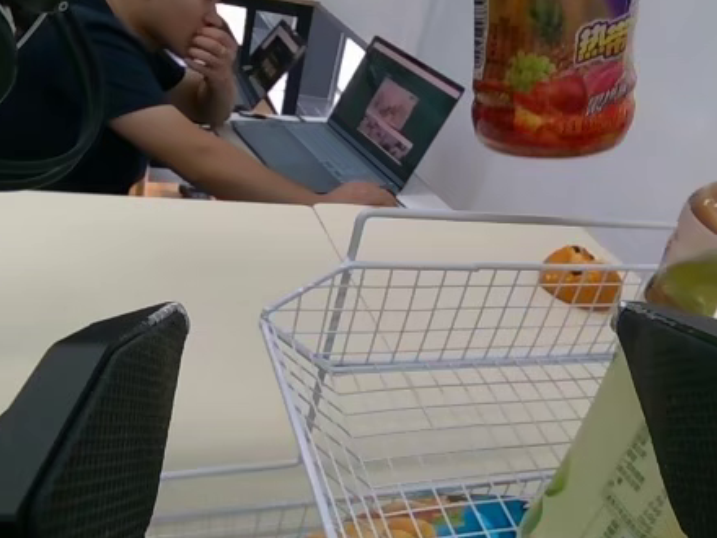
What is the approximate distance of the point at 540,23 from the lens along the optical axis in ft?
0.659

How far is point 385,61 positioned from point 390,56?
14 mm

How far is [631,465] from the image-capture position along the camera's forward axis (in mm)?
157

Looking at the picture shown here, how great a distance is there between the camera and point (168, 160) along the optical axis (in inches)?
37.69

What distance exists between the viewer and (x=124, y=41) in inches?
37.29

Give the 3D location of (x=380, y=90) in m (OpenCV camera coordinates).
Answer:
(0.044, -0.360, 1.286)

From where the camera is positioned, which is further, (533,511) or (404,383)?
(404,383)

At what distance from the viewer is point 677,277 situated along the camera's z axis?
0.514 ft

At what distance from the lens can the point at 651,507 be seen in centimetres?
15.3

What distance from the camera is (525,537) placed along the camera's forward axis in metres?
0.203

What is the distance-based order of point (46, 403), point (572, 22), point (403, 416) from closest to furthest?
point (46, 403)
point (572, 22)
point (403, 416)

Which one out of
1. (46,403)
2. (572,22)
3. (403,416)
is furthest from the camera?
(403,416)

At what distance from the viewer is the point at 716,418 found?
3.02 inches

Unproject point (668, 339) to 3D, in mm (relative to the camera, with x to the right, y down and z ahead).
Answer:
(43, 10, 89)

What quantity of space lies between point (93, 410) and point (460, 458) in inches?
16.69

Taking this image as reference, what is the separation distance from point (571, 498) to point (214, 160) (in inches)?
33.80

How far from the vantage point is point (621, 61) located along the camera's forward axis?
0.688 feet

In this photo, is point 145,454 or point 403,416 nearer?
point 145,454

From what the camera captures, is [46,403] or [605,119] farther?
[605,119]

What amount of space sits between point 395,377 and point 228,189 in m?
0.542

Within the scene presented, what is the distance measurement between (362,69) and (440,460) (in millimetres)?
1047

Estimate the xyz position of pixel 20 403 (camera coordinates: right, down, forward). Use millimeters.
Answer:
(-35, 14, 66)

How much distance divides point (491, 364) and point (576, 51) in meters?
0.161
